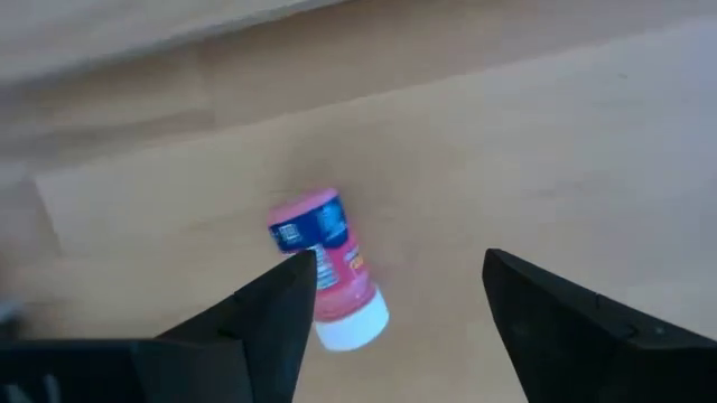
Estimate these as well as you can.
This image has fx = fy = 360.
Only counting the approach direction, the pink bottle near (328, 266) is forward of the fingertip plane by 5 centimetres.
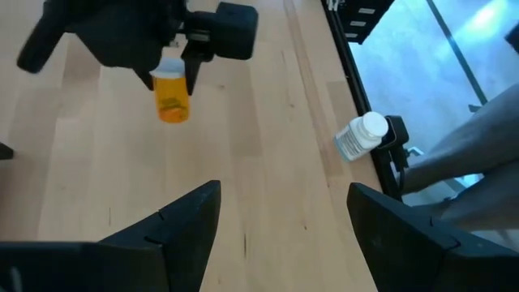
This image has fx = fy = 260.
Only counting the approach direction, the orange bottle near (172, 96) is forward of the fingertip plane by 21 centimetres.
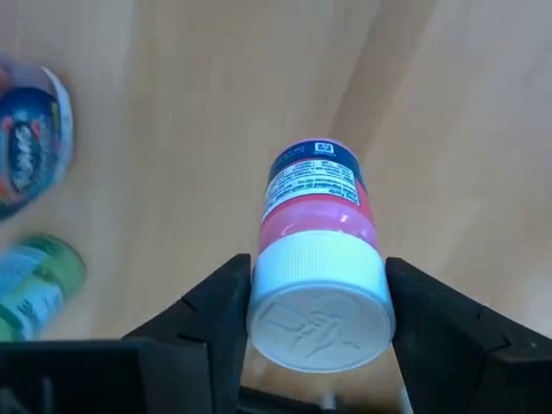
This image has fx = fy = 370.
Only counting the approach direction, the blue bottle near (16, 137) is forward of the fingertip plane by 6 centimetres.
